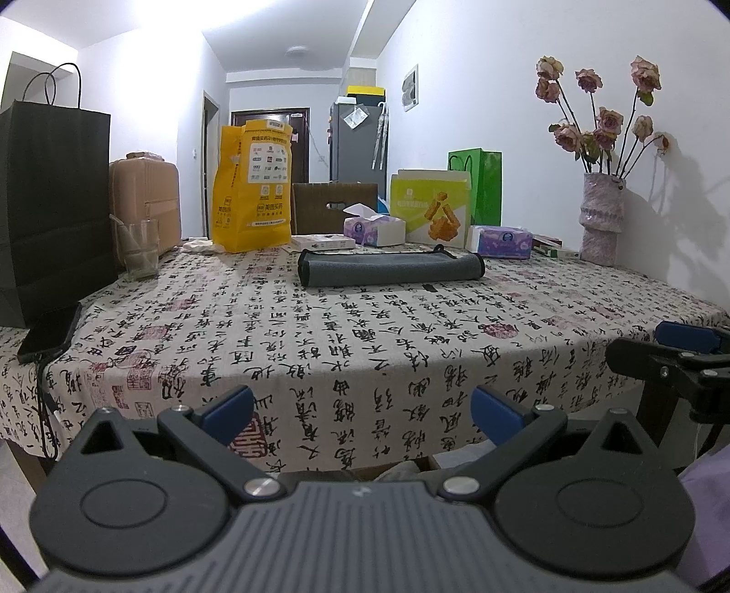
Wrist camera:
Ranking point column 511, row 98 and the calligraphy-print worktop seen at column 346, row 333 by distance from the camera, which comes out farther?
point column 511, row 98
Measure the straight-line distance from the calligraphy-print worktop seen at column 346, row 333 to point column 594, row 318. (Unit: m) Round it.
0.3
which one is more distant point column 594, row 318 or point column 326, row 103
point column 326, row 103
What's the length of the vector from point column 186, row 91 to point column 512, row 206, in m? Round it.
3.1
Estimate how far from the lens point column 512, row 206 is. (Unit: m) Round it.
1.3
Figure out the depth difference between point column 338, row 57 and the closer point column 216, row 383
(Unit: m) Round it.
3.3
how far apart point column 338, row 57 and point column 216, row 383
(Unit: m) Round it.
4.6
